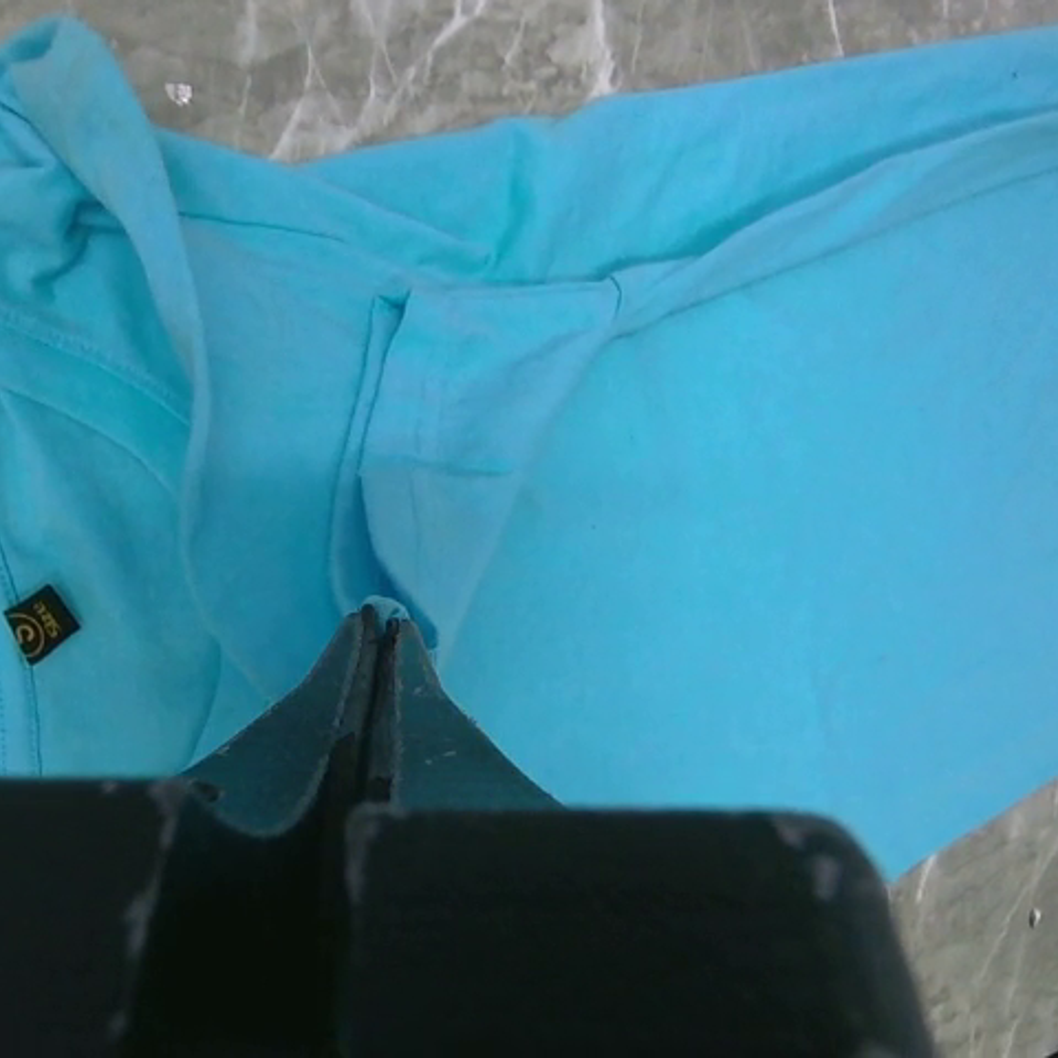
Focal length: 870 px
Where along the depth axis is the teal cloth, counting from the camera?
a) 19.4 centimeters
b) 7.2 centimeters
c) 11.8 centimeters
d) 31.8 centimeters
=> d)
how wide the small black label is? Use cm.
=> 1.5 centimeters
What's the depth to the small black label?
a) 12.9 centimeters
b) 23.1 centimeters
=> b)
